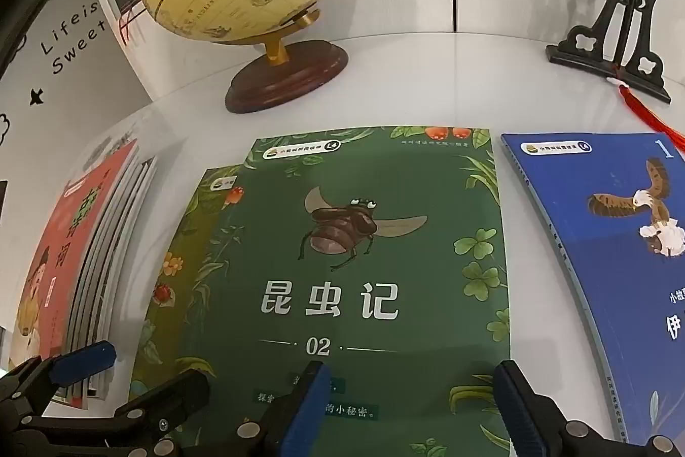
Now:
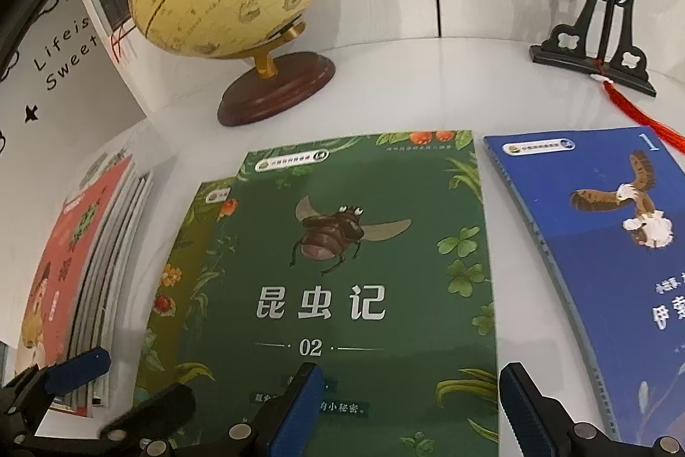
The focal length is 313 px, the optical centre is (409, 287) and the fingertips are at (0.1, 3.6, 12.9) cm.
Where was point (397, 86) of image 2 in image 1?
[412, 79]
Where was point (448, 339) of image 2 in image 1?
[462, 343]
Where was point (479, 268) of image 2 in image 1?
[495, 272]
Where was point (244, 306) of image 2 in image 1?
[248, 300]
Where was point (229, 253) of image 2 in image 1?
[234, 244]
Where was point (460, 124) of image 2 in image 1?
[475, 121]
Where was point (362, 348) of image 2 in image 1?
[373, 349]
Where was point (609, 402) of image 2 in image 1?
[620, 411]
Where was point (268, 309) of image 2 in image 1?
[274, 304]
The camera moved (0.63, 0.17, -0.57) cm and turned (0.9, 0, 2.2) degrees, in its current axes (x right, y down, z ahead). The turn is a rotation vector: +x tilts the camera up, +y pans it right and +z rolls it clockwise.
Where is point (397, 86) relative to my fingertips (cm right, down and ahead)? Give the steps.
Match in image 1: (412, 79)
Lens distortion: too large to triangulate
Depth by eye ~ 24.1 cm
Right of the camera ~ -1.1 cm
Down from the camera ~ -18.1 cm
From the fingertips = (right, down, depth) - fingertips = (-1.1, -18.1, 24.1) - (0.1, 3.6, 12.9) = (-1.2, -21.7, 11.2) cm
Between the fingers? no
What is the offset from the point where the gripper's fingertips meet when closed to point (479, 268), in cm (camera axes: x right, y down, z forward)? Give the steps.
Match in image 1: (495, 272)
Lens distortion: too large to triangulate
Depth by eye ~ 14.2 cm
Right of the camera = (x - centre x) * depth / focal length = (479 - 409) * 14.2 / 313 = 3.2 cm
Down from the camera = (y - centre y) * depth / focal length = (268 - 287) * 14.2 / 313 = -0.9 cm
From the fingertips = (right, down, depth) - fingertips = (3.2, -0.9, 14.2) - (0.1, 3.6, 12.9) = (3.1, -4.5, 1.3) cm
Between the fingers? no
